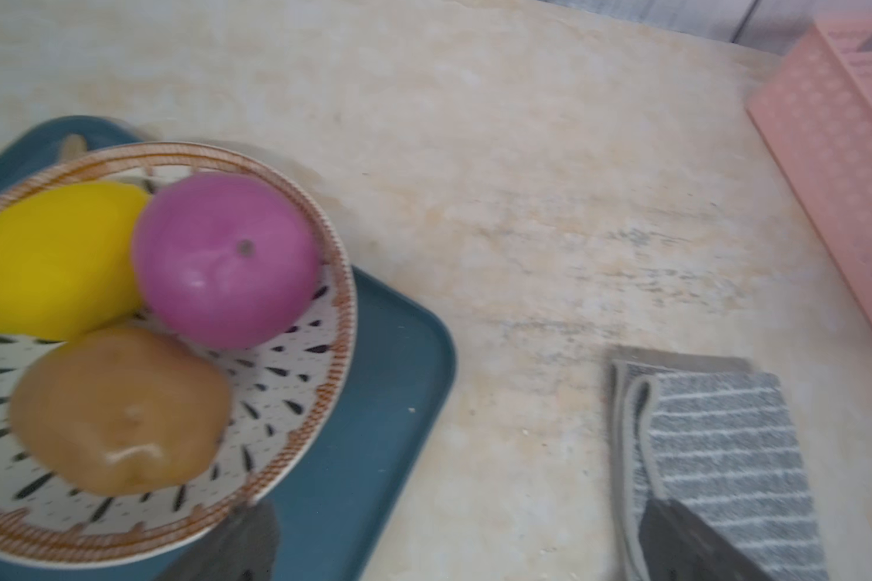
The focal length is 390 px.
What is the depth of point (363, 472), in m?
0.223
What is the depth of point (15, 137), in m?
0.257
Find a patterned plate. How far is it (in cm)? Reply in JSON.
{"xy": [268, 378], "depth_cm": 22.3}
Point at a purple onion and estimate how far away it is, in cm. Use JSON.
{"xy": [224, 256], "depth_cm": 17.7}
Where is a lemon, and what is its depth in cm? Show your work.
Location: (53, 262)
Edges: (50, 340), (62, 186)
Size in the image = √((62 - 50)² + (340 - 186)²) = 154 px
Actual size ≈ 7.2 cm
Distance = focal length · actual size / size in the image = 390 · 7.2 / 154 = 18.2 cm
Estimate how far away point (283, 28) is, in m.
0.332
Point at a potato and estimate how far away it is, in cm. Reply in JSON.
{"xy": [114, 407], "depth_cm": 16.5}
